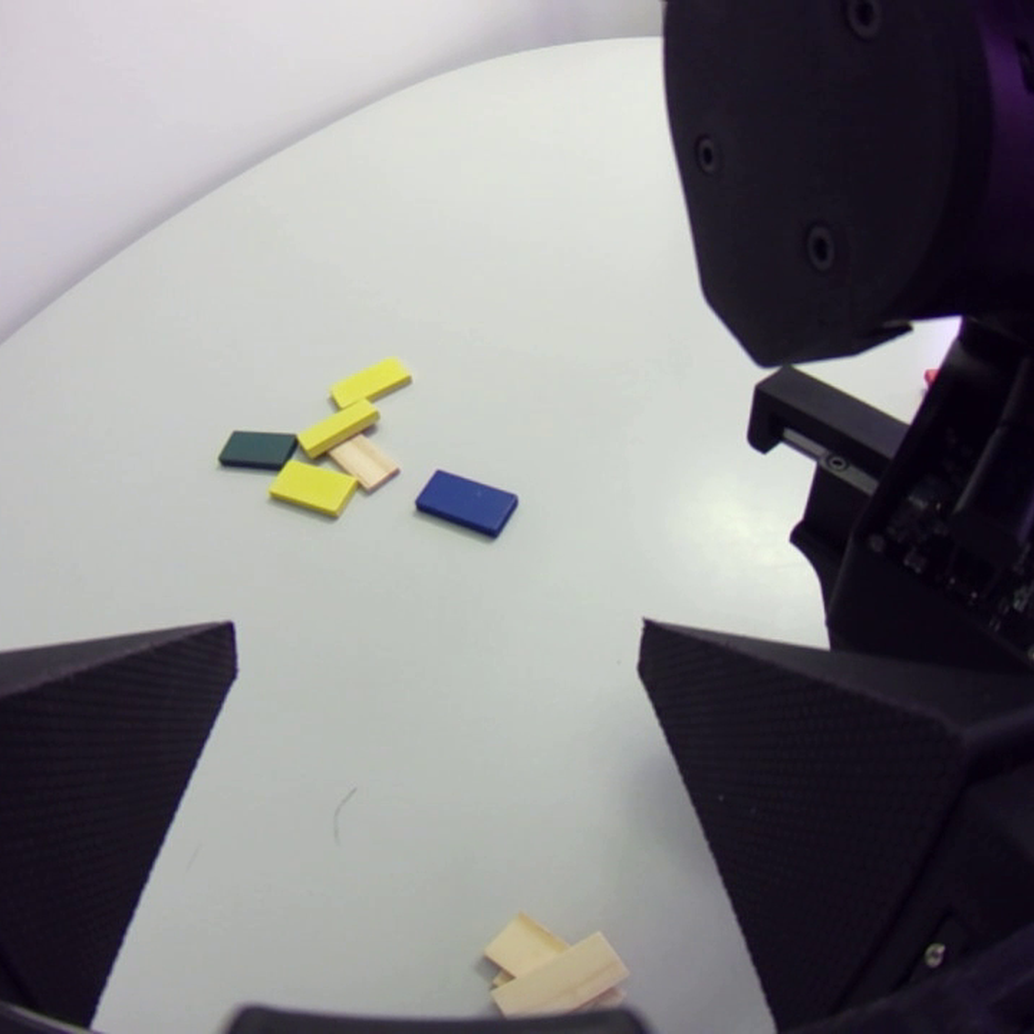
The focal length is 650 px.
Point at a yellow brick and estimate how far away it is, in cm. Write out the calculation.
Location: (381, 378)
Edges: (333, 401), (404, 367)
Size in pixels = sqrt((404 - 333)^2 + (401 - 367)^2) = 79 px
Physical size: about 4.3 cm
Distance from the camera = focal length * physical size / size in pixels = 650 * 4.3 / 79 = 35.4 cm
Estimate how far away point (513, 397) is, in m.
0.333
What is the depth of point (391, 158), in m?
0.576
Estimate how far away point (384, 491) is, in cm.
30.8
